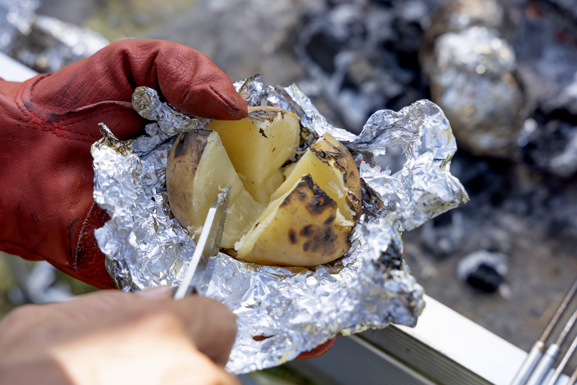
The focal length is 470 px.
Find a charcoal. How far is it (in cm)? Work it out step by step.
Location: (483, 270)
Edges: (457, 269), (506, 272)
Size in pixels = √((506 - 457)² + (272 - 269)²) = 49 px
Actual size ≈ 3.7 cm
Depth = focal length × actual size / size in pixels = 470 × 3.7 / 49 = 35.5 cm
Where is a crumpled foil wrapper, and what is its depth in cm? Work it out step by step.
Location: (282, 288)
Edges: (100, 228), (467, 199)
Size in pixels = √((467 - 100)² + (228 - 199)²) = 368 px
Actual size ≈ 16.8 cm
Depth = focal length × actual size / size in pixels = 470 × 16.8 / 368 = 21.5 cm
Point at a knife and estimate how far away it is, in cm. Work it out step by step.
Location: (207, 240)
Edges: (179, 299), (230, 186)
Size in pixels = √((230 - 179)² + (299 - 186)²) = 124 px
Actual size ≈ 5.3 cm
Depth = focal length × actual size / size in pixels = 470 × 5.3 / 124 = 20.1 cm
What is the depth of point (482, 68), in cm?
34.3
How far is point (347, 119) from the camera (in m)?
0.393
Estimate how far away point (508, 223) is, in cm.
37.2
